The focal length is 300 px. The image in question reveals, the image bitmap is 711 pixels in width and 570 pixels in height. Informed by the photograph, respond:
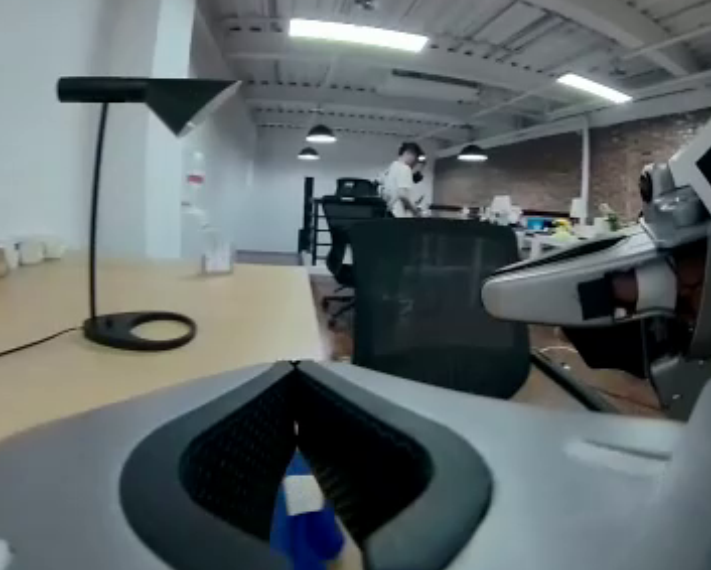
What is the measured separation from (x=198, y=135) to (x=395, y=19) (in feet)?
8.11

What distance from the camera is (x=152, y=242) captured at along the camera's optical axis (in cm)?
127.5

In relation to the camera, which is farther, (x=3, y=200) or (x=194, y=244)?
(x=194, y=244)

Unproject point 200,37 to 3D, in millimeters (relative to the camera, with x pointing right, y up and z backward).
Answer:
(-1343, 2241, -1921)

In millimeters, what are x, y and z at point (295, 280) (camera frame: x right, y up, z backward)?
(-186, 10, -939)

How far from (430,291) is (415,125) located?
4969 millimetres

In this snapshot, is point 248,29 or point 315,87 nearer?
point 248,29

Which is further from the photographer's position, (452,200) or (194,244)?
(452,200)

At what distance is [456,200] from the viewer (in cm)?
554.7

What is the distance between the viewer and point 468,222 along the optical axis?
0.84 meters

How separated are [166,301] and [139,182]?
883 millimetres

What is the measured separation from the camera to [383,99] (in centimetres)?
439.1

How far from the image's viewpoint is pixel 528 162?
485.3 cm

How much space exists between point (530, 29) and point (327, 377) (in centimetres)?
415.7

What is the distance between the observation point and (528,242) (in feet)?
10.42

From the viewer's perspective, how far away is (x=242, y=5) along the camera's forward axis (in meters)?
2.05

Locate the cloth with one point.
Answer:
[299, 526]

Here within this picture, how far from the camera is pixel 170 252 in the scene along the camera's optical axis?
1529 mm
